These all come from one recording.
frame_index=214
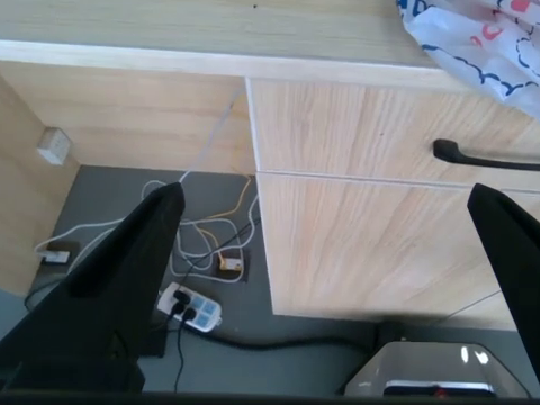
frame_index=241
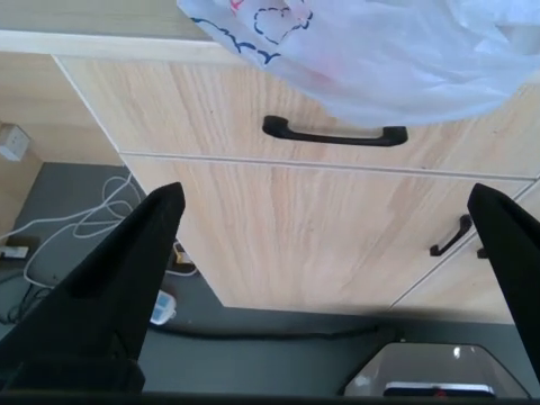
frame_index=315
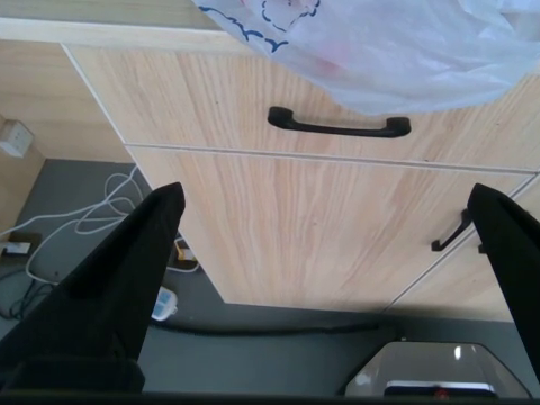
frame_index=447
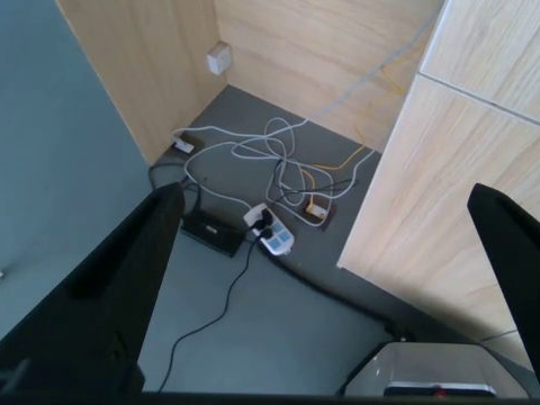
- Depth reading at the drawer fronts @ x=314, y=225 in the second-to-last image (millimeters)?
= 550
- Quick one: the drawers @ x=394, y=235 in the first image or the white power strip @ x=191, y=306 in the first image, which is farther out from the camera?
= white power strip
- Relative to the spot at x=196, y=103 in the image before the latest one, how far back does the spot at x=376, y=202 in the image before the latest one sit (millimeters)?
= 122
